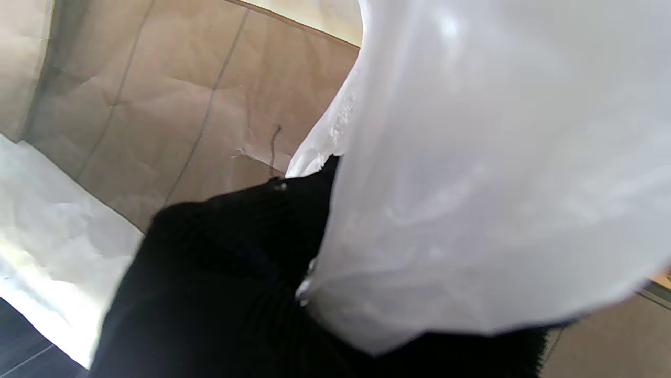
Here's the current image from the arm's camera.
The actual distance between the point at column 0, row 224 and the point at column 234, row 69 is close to 68.1 cm.
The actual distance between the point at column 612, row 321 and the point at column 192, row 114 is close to 77.2 cm.
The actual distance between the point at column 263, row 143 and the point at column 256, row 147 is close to 1.5 cm.
